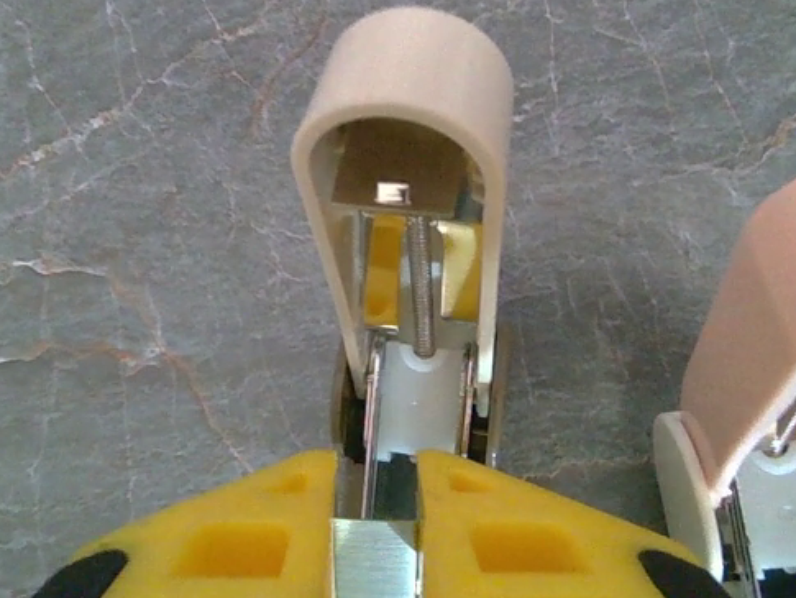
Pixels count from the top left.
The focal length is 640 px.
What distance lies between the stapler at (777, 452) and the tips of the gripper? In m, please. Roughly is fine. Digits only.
0.06
